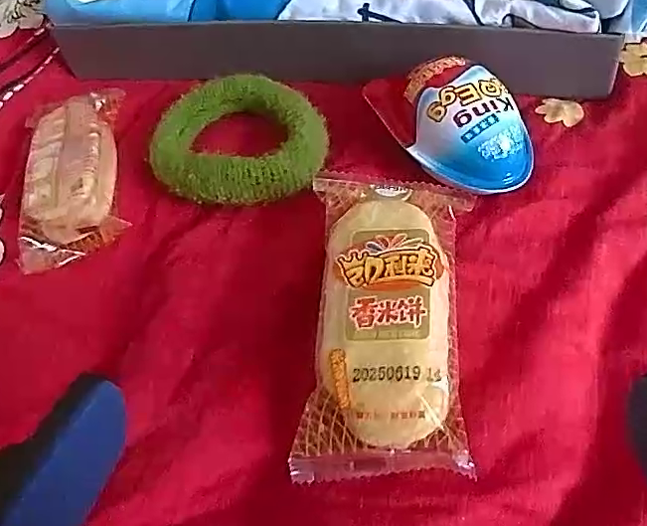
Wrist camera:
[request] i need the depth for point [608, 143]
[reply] I'd estimate 23.8 centimetres.
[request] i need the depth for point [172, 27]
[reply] I'd estimate 28.3 centimetres.
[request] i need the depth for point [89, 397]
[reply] I'd estimate 10.5 centimetres.
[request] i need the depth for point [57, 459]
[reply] I'd estimate 8.9 centimetres.
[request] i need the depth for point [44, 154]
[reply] I'd estimate 26.8 centimetres.
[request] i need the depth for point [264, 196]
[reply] I'd estimate 24.7 centimetres.
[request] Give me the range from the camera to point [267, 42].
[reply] That's 27.8 centimetres.
